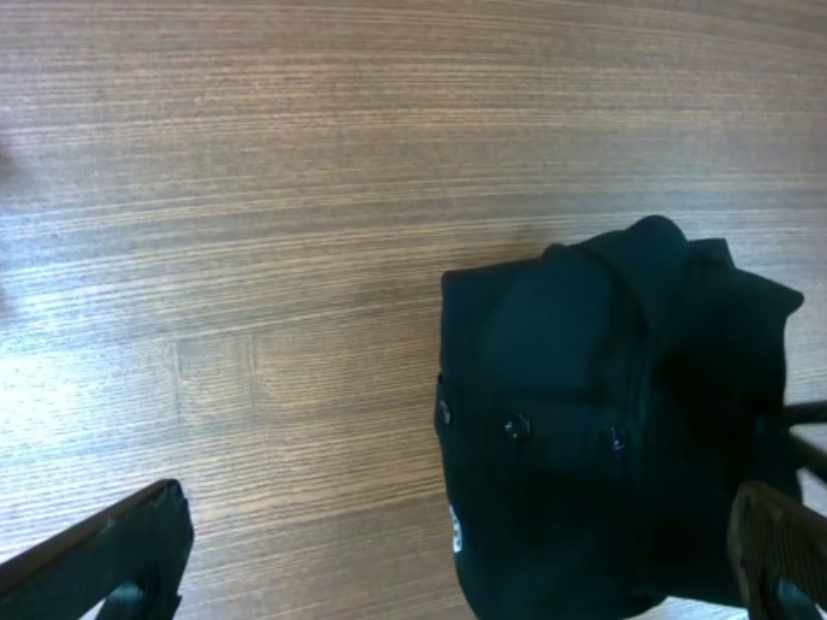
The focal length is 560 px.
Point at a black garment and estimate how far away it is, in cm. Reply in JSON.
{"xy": [610, 386], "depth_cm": 25.8}
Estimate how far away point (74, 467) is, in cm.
26.8
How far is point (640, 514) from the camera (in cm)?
26.0
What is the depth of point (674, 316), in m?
0.270
